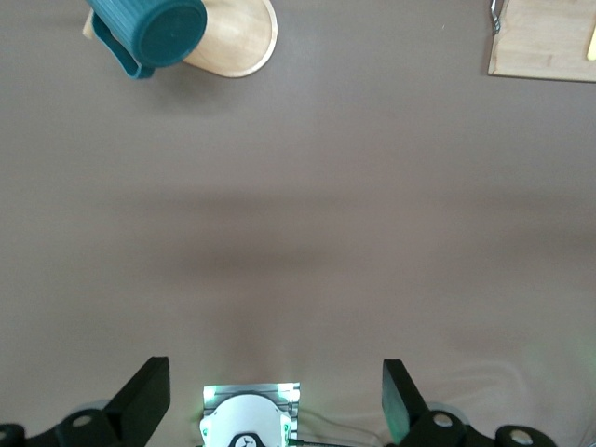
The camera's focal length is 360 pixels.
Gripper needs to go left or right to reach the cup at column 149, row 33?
left
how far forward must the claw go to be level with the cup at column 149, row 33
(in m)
0.149 m
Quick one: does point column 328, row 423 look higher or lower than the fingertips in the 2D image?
lower
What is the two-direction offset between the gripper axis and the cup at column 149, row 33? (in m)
0.115 m left, then 0.210 m up
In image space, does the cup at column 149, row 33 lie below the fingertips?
no
